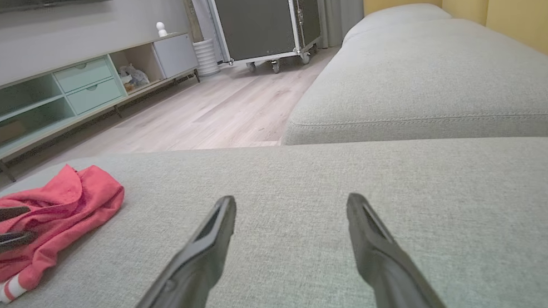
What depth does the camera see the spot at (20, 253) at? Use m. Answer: 0.216
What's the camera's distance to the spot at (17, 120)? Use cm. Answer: 177.6
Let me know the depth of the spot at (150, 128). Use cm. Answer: 188.7
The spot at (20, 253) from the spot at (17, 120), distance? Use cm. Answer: 212.4
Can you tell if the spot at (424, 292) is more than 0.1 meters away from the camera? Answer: No
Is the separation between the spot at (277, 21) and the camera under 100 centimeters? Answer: No
